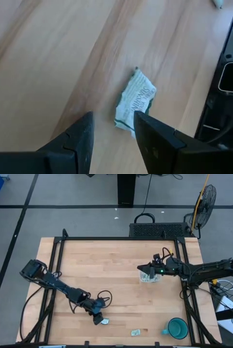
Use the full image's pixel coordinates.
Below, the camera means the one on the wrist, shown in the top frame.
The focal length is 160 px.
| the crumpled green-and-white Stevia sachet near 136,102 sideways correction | Right: 18 mm |
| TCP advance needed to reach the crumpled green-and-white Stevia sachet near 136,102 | 9 mm |
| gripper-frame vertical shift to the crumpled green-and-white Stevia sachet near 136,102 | Up: 6 mm |
